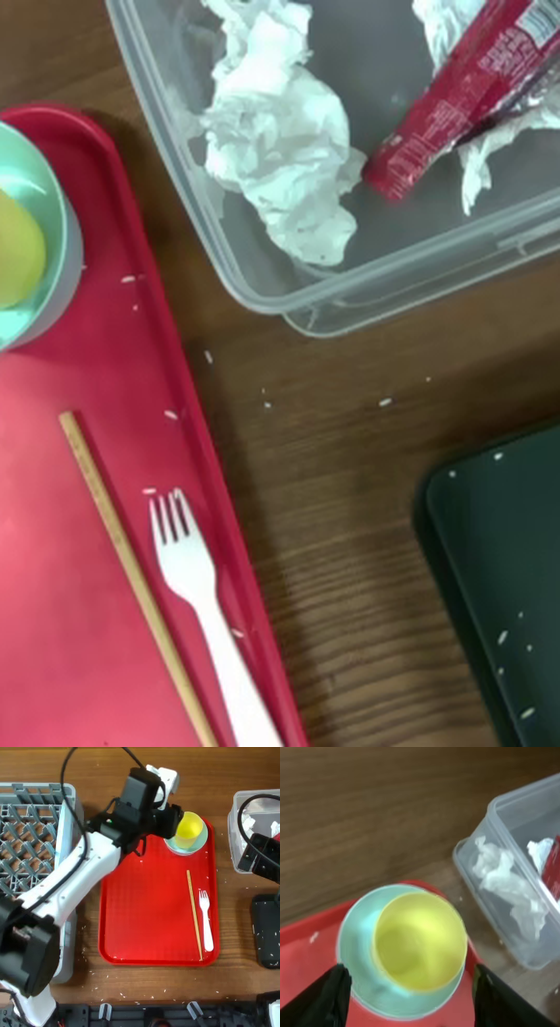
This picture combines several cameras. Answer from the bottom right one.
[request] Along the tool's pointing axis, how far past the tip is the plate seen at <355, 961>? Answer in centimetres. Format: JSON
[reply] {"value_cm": 9.7}
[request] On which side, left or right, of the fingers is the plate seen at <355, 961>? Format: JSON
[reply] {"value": "left"}
